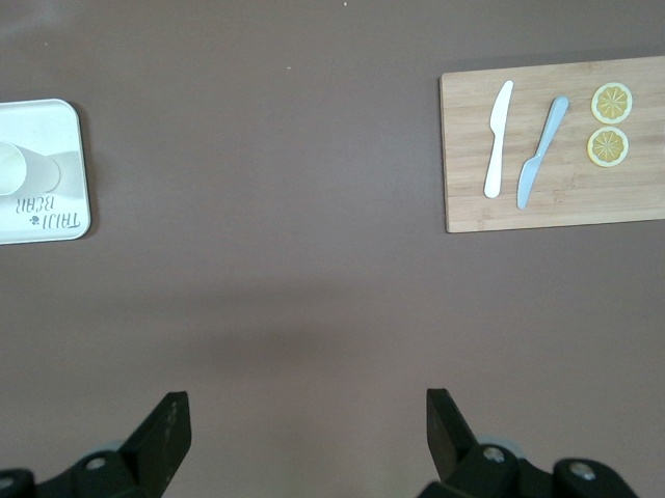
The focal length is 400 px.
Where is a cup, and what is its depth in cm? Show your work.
Pixel: (28, 173)
Edge pixels: (30, 150), (30, 194)
Size in the image = 194 − 150 = 44 px
Real size ≈ 6.7 cm
Distance from the camera = focal length × real size / size in the image = 400 × 6.7 / 44 = 60.9 cm
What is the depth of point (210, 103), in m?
0.624
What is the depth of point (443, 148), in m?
0.614
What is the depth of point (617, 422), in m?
0.643
